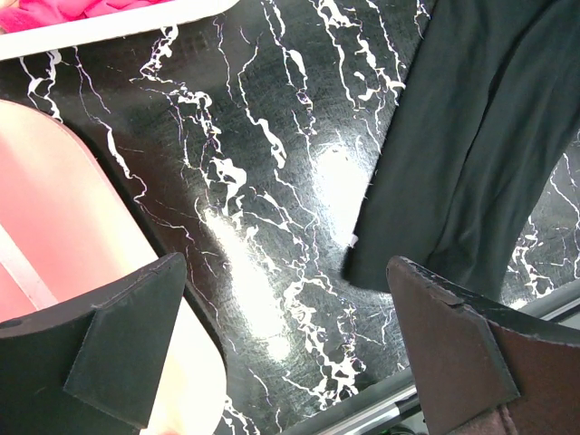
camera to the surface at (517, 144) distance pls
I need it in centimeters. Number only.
38.1
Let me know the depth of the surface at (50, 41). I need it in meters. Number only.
0.226
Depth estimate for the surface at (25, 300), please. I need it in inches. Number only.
6.6
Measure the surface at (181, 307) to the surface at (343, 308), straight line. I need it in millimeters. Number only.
174
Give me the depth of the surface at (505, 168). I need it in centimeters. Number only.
38.5
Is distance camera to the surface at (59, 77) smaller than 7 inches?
No
